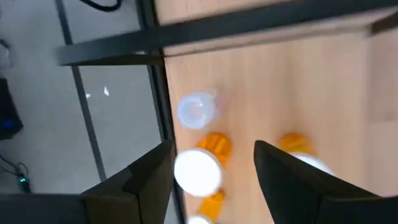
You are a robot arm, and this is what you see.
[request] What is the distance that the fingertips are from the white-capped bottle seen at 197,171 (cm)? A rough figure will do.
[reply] roughly 8 cm
